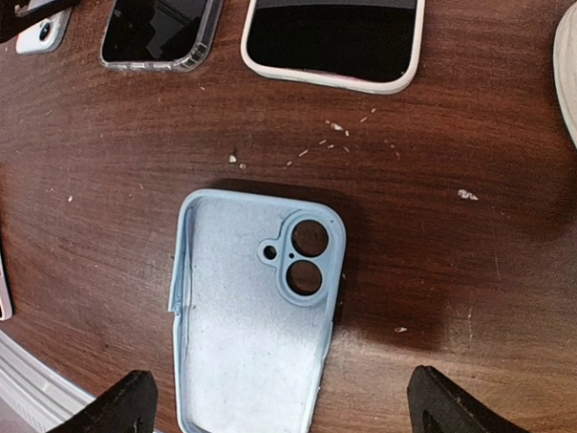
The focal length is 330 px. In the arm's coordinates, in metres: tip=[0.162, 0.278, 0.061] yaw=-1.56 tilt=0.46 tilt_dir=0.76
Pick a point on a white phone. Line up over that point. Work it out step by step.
White phone: at (43, 37)
Spot straight below the gripper: (316, 333)
Error right in the image ≈ -0.194 m
Error up in the image ≈ 0.187 m
Image right, in the arm's axes = (cos(yaw), sin(yaw)) = (cos(-1.56), sin(-1.56)) = (0.011, -1.000)
Image up, in the arm's axes = (-sin(yaw), cos(yaw)) = (1.000, 0.011)
Move = error right × image right + error up × image up = -0.194 × (0.011, -1.000) + 0.187 × (1.000, 0.011) = (0.185, 0.196) m
New position = tip + move = (0.162, 0.278) + (0.185, 0.196) = (0.347, 0.474) m
Distance to move = √(0.185² + 0.196²) = 0.270 m
Lined up before moving (within 0.02 m)? 0.270 ≥ 0.02, so no
